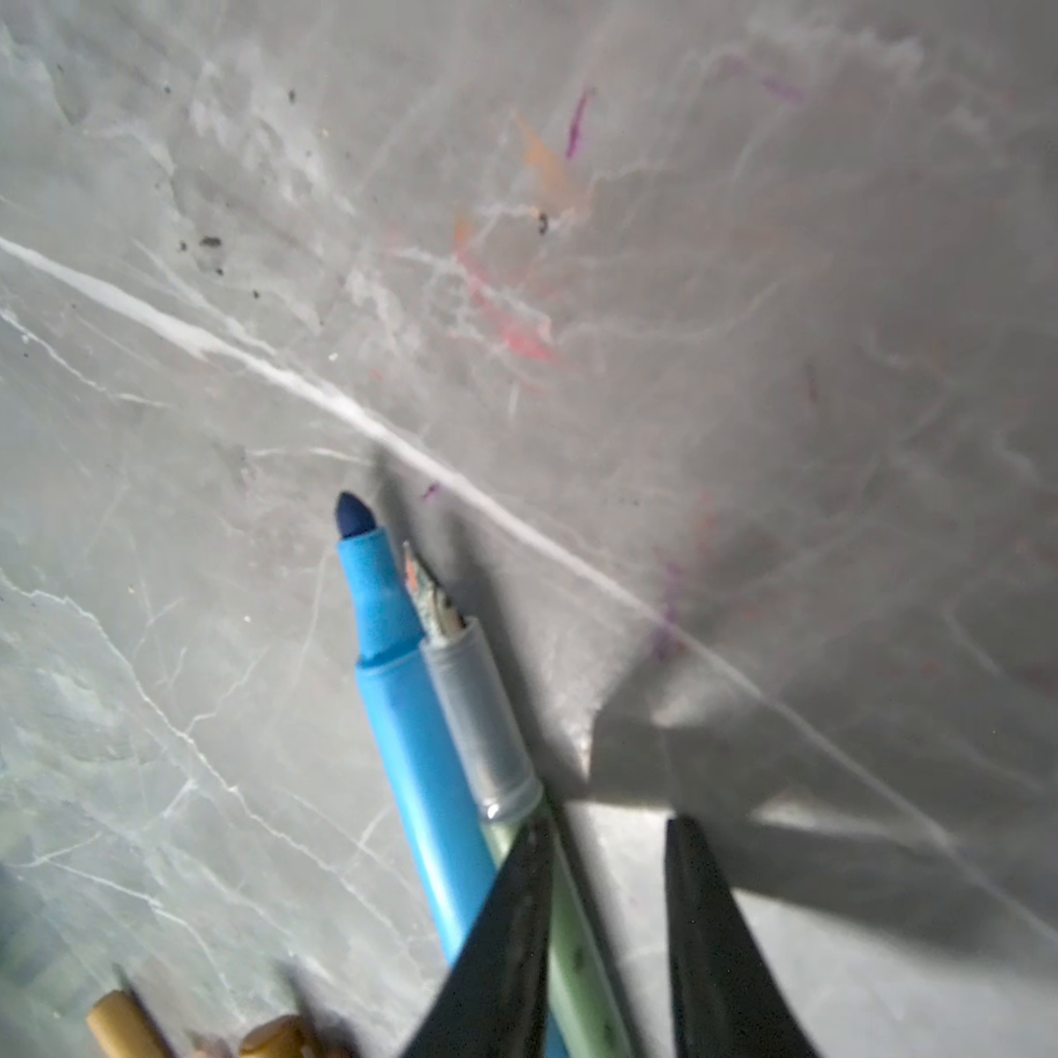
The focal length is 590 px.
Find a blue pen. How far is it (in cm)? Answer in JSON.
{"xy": [403, 711], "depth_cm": 9.7}
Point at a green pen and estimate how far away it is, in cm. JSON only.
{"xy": [503, 780], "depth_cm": 9.8}
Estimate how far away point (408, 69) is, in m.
0.082
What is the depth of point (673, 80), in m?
0.068
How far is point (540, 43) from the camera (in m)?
0.074
